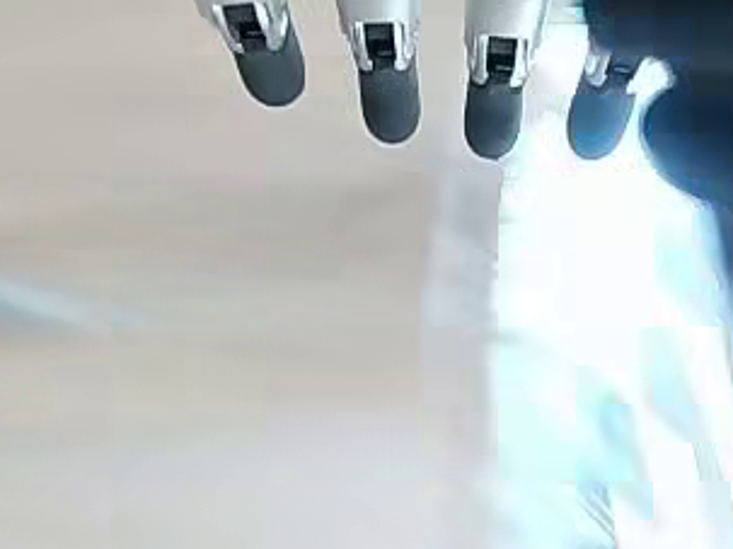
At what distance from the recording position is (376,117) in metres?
0.207

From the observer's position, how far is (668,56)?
0.214 feet

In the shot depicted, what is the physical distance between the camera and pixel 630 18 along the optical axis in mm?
67

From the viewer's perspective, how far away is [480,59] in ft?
0.559

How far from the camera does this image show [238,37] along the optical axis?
181mm

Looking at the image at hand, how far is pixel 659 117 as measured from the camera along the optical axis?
2.92 inches

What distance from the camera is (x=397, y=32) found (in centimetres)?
17.4

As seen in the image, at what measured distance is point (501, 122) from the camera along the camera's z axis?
0.617 ft
